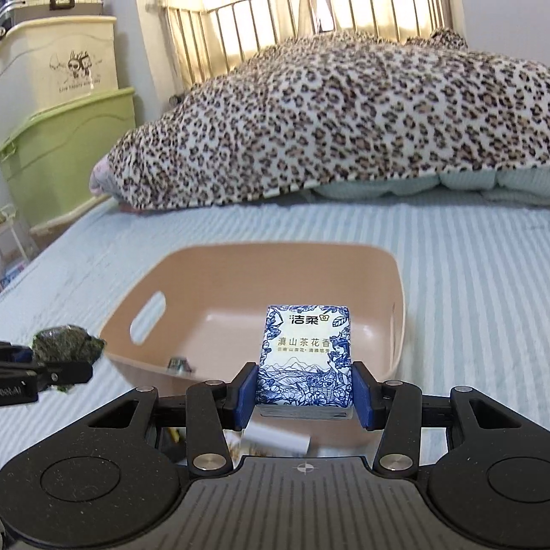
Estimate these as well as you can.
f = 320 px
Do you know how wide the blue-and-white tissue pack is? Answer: 4.0 cm
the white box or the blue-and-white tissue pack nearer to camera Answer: The blue-and-white tissue pack
